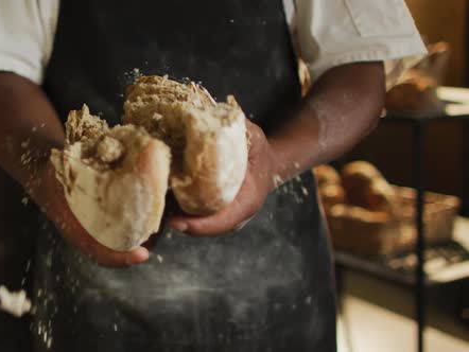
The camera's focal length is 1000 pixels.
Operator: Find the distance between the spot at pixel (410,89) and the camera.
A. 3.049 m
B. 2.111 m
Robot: B
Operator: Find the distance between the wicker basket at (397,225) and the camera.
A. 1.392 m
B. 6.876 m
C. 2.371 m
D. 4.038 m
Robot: C
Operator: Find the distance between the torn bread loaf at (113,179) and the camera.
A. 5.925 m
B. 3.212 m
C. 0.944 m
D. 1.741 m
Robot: C
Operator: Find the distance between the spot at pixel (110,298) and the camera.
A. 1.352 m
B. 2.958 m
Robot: A
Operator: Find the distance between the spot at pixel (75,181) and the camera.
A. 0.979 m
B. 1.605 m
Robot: A
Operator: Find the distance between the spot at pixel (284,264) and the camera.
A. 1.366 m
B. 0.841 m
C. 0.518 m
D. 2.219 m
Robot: A
